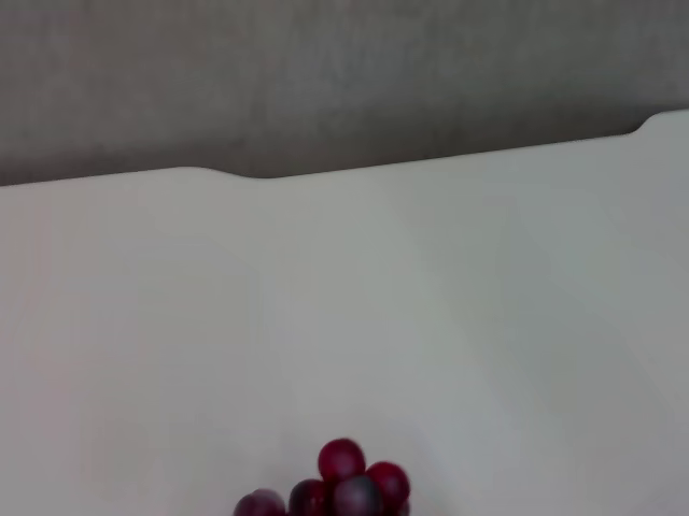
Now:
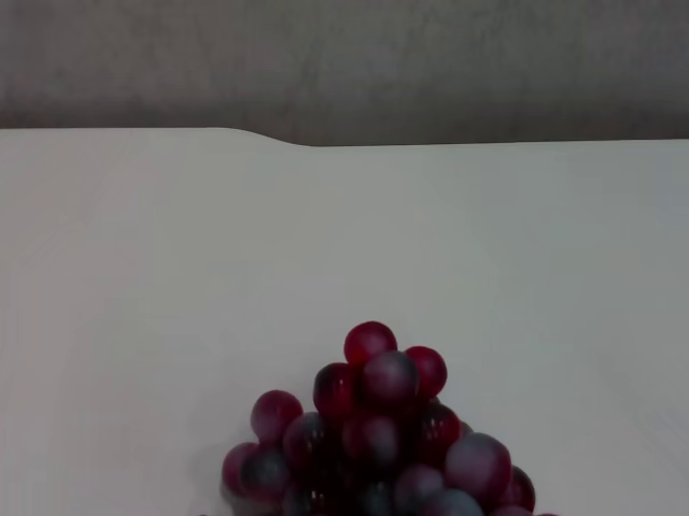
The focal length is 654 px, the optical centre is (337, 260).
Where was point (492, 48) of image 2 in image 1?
[426, 70]
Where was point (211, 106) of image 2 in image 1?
[170, 147]
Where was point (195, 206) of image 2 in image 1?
[162, 256]
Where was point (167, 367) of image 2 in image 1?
[150, 418]
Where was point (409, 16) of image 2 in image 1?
[346, 51]
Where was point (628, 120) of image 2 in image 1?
[560, 118]
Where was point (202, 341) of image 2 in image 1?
[179, 390]
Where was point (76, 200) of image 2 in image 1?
[55, 261]
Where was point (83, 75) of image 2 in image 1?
[47, 133]
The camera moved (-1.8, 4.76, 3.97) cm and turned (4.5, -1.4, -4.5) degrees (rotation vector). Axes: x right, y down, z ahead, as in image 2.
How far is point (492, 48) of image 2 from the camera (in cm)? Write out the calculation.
Same point in image 1: (426, 70)
Lens distortion: small
With the camera's turn undone = (426, 70) rotated by (-4.5, 1.4, 4.5) degrees = (453, 132)
Shift in y = 132 - 48 = 84 px
Pixels from centre = 132 - 260 = -128 px
Depth = (focal length * move down - pixels from centre * move ahead) / shift = (654 * 4.76 - (-128) * 3.97) / 84 = (3113.04 - (-508.16)) / 84 = 3621.2 / 84 = 43.1 cm
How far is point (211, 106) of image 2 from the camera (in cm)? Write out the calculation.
Same point in image 1: (170, 147)
Lens distortion: small
With the camera's turn undone = (170, 147) rotated by (-4.5, 1.4, 4.5) degrees = (196, 188)
Shift in y = 188 - 106 = 82 px
Pixels from centre = 188 - 260 = -72 px
Depth = (focal length * move down - pixels from centre * move ahead) / shift = (654 * 4.76 - (-72) * 3.97) / 82 = (3113.04 - (-285.84)) / 82 = 3398.88 / 82 = 41.4 cm
